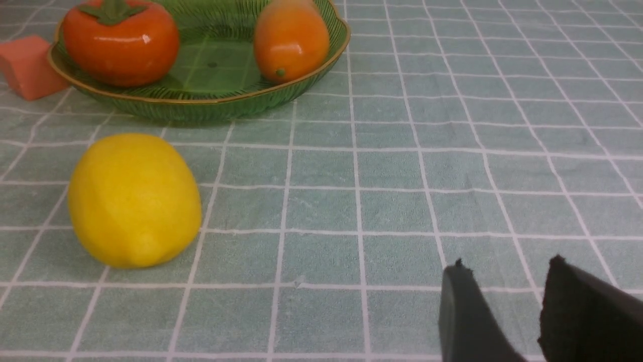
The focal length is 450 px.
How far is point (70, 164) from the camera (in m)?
0.324
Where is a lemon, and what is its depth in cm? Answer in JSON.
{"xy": [132, 199], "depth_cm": 23.1}
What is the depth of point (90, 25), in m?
0.354
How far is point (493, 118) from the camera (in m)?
0.382
